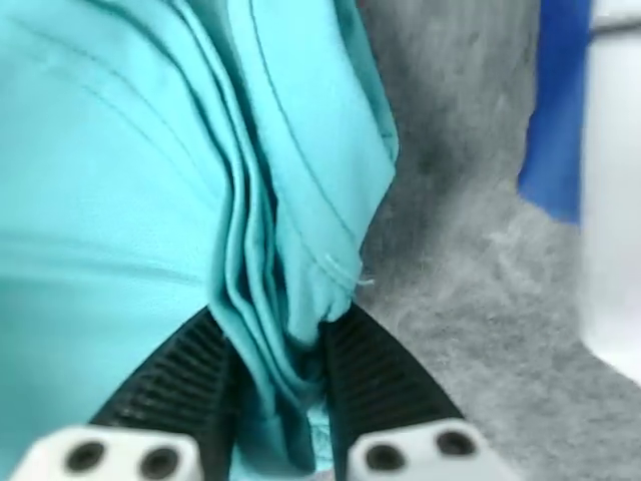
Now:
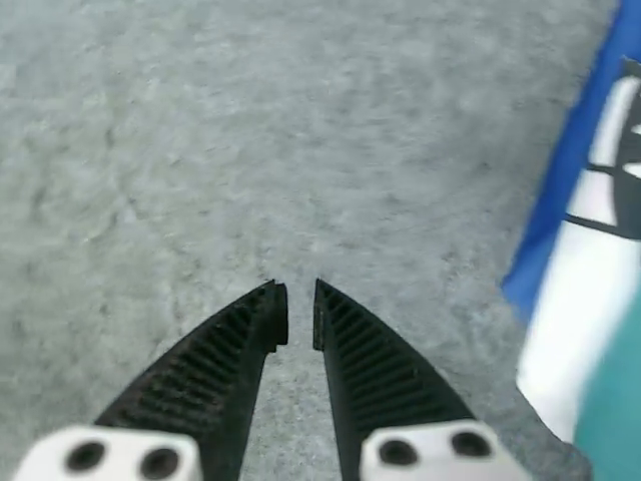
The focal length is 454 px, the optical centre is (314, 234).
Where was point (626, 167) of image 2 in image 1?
out of view
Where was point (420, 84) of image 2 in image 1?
out of view
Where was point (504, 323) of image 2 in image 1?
[545, 231]
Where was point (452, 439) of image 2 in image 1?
on the gripper
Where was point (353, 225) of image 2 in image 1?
hidden
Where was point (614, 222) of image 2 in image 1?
out of view
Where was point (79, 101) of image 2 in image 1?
out of view
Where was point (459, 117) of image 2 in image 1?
out of view
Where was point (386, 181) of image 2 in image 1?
hidden
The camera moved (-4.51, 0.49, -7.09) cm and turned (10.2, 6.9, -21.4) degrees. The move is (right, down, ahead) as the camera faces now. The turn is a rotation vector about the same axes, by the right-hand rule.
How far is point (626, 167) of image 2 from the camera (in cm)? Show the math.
Same point in image 1: out of view, so can't triangulate
Depth by eye: about 15.7 cm
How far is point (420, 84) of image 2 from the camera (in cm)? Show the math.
Same point in image 1: out of view, so can't triangulate
Depth by eye: about 20.0 cm
